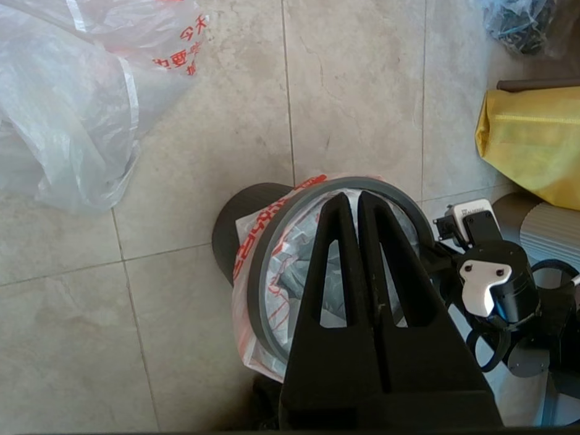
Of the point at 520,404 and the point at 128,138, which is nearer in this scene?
the point at 128,138

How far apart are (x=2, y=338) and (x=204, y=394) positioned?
342 mm

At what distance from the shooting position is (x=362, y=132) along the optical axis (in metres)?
0.773

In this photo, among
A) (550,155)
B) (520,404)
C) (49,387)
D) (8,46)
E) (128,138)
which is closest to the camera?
(8,46)

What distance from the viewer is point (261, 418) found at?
764 millimetres

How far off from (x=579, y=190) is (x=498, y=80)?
30.4 cm

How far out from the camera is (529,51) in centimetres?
83.1

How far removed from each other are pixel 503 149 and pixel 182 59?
2.202 ft

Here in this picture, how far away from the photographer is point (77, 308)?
65.1 cm

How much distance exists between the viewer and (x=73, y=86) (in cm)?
47.9

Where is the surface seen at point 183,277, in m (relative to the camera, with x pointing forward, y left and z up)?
(0.705, 0.183, -0.103)

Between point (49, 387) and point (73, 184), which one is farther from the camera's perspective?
point (49, 387)

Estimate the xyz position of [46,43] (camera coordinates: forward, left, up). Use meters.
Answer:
(0.456, 0.266, 0.190)

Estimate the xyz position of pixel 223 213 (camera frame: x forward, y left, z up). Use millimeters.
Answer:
(692, 113, 7)

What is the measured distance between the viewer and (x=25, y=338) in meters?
0.633

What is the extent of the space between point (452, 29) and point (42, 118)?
75.0cm

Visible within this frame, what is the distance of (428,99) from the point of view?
811mm

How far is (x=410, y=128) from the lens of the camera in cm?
80.9

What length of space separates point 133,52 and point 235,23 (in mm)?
214

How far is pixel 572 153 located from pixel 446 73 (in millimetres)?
291

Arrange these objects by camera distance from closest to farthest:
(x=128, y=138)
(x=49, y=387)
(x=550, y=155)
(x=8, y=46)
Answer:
(x=8, y=46) → (x=128, y=138) → (x=49, y=387) → (x=550, y=155)

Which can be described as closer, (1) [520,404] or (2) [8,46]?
(2) [8,46]

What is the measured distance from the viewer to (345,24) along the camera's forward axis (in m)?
0.720
